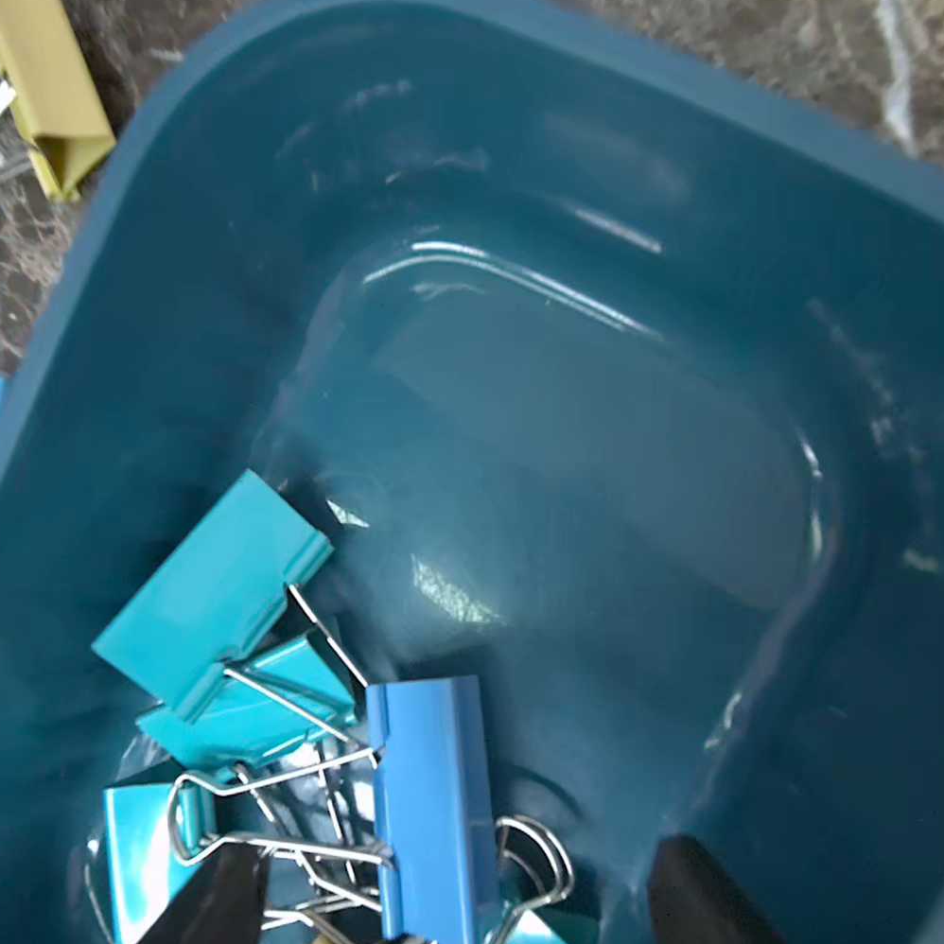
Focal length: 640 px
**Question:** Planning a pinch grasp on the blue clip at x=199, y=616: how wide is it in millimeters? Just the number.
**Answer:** 27

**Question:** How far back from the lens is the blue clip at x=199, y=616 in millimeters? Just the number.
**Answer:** 144

